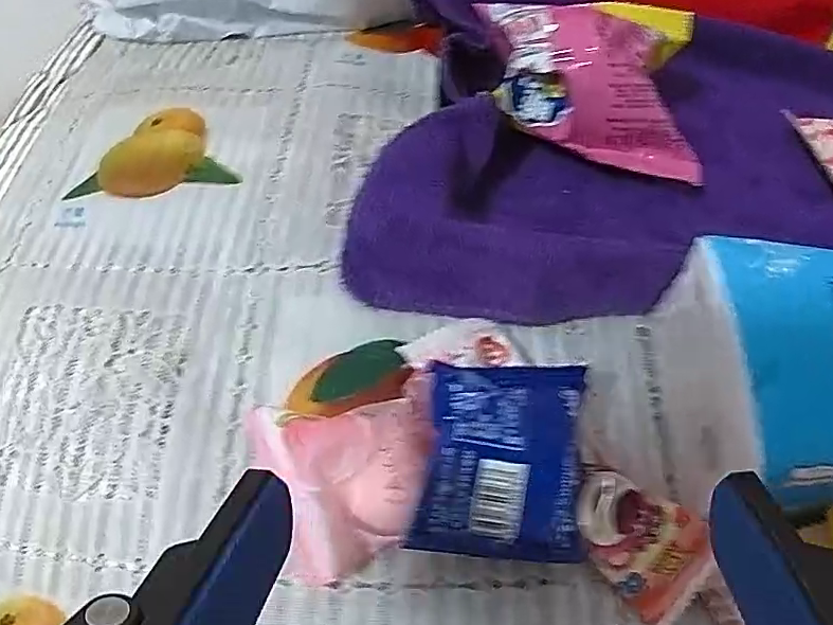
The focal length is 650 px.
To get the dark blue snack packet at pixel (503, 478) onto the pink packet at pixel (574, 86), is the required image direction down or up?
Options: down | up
up

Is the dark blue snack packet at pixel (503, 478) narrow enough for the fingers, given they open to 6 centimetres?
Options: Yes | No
Yes

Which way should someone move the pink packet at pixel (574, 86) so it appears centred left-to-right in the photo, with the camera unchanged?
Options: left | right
left

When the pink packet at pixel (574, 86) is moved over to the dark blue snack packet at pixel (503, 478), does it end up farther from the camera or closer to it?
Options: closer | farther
closer

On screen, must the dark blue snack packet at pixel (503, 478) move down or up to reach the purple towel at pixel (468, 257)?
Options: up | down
up

